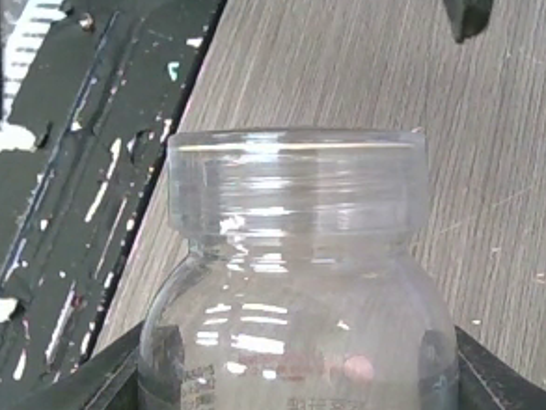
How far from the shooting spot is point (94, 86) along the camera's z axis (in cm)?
42.3

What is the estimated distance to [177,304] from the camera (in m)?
0.109

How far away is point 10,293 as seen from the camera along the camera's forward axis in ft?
1.235

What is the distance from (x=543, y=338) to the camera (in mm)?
296

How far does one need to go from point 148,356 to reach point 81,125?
1.047ft

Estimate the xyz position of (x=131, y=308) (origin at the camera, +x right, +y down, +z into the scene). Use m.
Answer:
(-0.068, 0.050, 0.355)

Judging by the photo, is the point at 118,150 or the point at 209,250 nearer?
the point at 209,250

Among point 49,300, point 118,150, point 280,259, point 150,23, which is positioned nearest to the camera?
point 280,259

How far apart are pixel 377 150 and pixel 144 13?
365 millimetres

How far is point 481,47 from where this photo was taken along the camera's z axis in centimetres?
36.8

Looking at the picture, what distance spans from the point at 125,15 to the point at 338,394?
1.252 ft

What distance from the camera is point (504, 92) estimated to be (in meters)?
0.353

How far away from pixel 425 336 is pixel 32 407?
5.5cm

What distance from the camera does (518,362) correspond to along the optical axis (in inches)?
11.59

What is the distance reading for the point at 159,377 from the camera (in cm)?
10.8

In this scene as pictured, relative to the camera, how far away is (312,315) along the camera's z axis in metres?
0.099

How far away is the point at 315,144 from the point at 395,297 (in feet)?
0.080

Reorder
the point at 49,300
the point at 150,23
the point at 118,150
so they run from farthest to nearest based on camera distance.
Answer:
the point at 150,23 → the point at 118,150 → the point at 49,300

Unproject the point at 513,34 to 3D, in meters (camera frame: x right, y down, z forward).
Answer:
(0.121, -0.085, 0.366)

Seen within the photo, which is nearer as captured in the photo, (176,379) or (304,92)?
(176,379)

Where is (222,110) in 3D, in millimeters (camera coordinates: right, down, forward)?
(-26, -49, 393)

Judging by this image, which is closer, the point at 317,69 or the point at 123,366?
the point at 123,366
